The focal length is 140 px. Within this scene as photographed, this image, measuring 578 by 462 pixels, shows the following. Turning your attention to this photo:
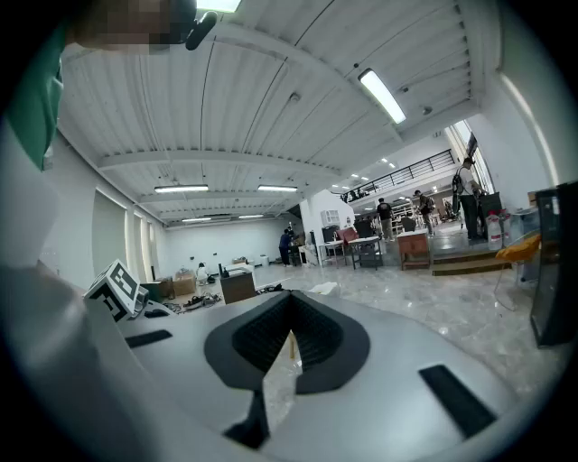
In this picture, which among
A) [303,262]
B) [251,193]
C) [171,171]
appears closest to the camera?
[171,171]

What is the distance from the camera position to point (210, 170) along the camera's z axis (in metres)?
2.827

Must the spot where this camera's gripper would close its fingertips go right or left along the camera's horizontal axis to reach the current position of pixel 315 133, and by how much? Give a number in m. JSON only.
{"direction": "right", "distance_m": 0.486}

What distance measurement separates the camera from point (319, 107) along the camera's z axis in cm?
171.5

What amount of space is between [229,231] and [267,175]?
4.093 m

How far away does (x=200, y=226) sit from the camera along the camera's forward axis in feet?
19.580

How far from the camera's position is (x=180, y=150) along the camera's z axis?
188.0 cm

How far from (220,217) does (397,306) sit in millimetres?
6827

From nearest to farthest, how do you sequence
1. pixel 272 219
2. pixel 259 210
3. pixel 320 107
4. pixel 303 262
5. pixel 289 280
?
pixel 320 107, pixel 289 280, pixel 303 262, pixel 259 210, pixel 272 219

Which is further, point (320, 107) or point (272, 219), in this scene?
point (272, 219)

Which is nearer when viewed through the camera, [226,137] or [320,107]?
[320,107]

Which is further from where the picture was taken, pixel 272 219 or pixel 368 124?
pixel 272 219

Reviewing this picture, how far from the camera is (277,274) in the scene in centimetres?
479.5

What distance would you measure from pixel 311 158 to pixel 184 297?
17.520ft

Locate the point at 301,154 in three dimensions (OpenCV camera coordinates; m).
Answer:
(0.243, -1.608, 2.971)

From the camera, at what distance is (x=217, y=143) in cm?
207.8

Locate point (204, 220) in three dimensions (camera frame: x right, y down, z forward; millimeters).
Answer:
(-4180, -153, 5979)

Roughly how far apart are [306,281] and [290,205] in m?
3.691

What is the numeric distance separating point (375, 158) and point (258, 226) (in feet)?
19.426

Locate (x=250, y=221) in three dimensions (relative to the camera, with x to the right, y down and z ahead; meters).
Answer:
(-2.101, -0.120, 6.973)

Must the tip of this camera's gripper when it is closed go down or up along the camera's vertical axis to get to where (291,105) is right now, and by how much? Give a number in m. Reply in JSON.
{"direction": "up", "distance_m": 1.786}

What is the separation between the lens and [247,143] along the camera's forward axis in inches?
89.95

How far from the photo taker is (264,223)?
23.661ft

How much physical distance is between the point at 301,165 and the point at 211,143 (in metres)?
2.069

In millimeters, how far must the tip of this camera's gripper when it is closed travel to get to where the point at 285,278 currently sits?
4388

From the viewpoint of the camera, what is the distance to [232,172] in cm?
316.3

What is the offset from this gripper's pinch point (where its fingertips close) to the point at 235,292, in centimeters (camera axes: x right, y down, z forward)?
(-83.3, 99.5, 174.8)
